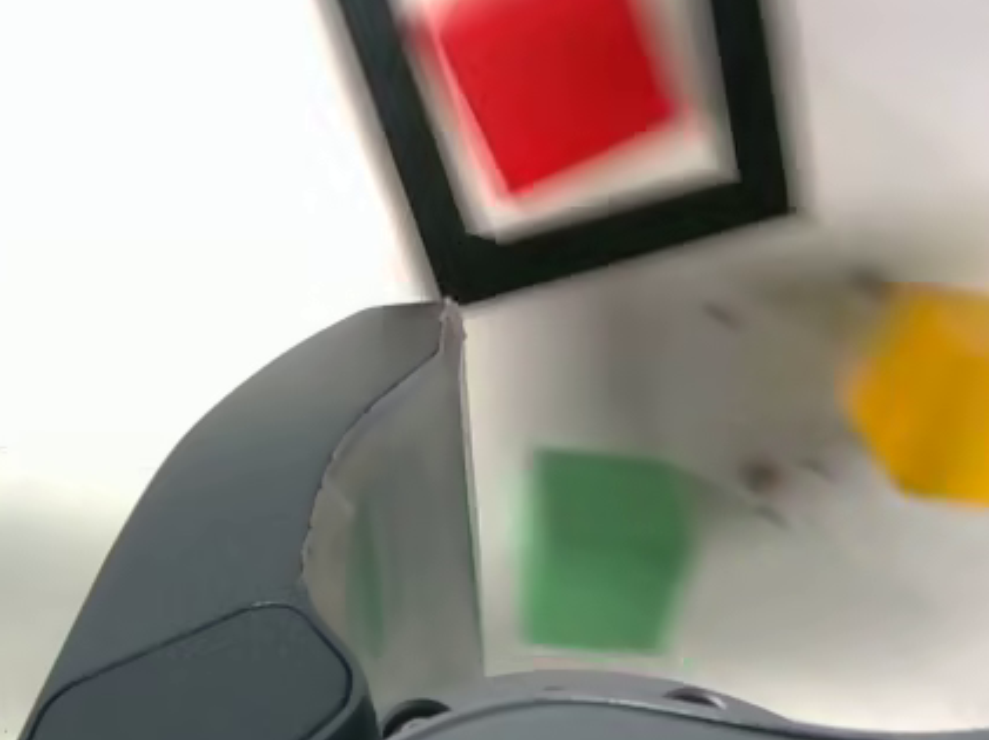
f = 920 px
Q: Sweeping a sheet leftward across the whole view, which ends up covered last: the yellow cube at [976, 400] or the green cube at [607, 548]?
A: The green cube
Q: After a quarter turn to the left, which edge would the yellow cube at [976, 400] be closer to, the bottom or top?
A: Top
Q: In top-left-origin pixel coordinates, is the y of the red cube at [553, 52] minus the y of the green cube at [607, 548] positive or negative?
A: Negative
